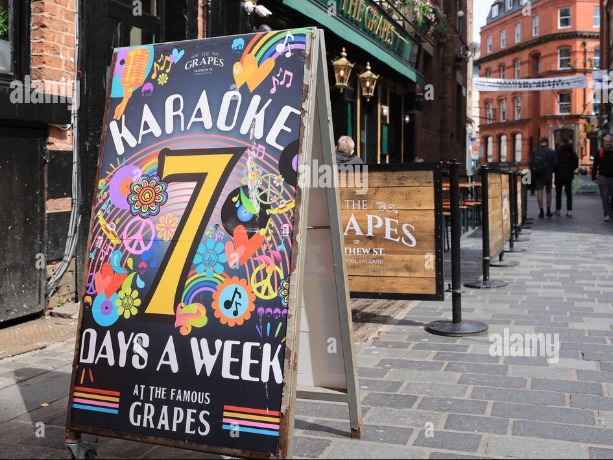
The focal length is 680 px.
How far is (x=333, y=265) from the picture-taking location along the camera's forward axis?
308cm

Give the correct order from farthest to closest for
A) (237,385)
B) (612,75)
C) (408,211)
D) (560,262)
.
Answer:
(612,75)
(560,262)
(408,211)
(237,385)

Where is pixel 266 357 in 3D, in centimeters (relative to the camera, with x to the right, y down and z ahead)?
(-14, 44, 237)

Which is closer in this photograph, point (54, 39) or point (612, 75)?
point (54, 39)

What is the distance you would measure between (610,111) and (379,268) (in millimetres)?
37057

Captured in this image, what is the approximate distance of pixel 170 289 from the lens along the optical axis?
2.57 meters

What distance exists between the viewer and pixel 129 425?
100 inches

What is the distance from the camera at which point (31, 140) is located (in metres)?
5.10

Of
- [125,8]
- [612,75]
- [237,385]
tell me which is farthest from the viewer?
[612,75]

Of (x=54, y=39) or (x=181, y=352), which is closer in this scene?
(x=181, y=352)

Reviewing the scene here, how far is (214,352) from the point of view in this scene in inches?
96.6

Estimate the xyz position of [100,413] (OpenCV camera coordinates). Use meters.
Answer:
(-0.77, 0.69, 2.61)

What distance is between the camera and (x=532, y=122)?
55.9 meters

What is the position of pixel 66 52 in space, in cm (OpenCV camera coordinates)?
(-187, -139, 535)

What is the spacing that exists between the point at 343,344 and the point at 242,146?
1.04 meters

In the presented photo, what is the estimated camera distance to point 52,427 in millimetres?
3197

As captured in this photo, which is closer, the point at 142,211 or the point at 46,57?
the point at 142,211

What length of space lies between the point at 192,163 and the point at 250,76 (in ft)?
1.32

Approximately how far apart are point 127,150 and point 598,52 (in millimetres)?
58634

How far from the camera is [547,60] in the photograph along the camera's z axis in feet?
182

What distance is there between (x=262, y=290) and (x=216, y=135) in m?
0.64

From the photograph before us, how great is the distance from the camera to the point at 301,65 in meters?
2.59
